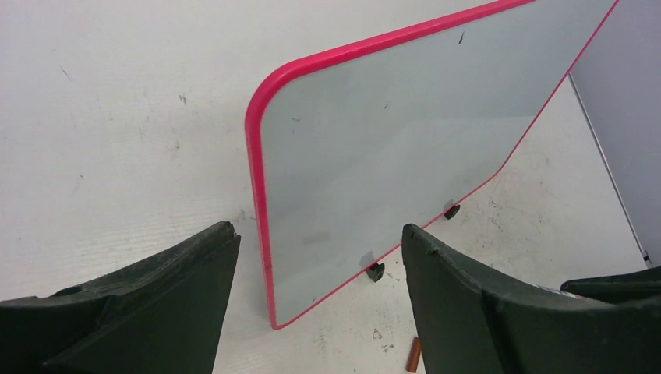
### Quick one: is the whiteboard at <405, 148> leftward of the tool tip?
no

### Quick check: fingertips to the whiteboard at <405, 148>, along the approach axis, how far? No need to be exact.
4 in

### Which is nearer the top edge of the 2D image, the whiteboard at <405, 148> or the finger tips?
the whiteboard at <405, 148>

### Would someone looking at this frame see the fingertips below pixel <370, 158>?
yes

